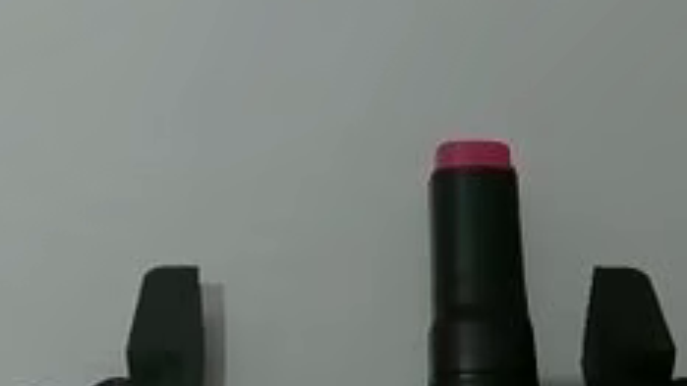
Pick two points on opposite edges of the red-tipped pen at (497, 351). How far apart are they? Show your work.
True size ~ 1.4 cm
Edges: (430, 354), (536, 350)
Size in the image = sqrt((536 - 430)**2 + (354 - 350)**2) = 106 px
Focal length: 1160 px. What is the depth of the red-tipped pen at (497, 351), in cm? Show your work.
Distance = focal length * true size / size in the image = 1160 * 1.4 / 106 = 15.3 cm
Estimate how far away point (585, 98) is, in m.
0.197
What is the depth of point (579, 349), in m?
0.177
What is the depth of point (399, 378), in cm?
17.4
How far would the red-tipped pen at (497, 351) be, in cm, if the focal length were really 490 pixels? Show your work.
Distance = focal length * true size / size in the image = 490 * 1.4 / 106 = 6.5 cm
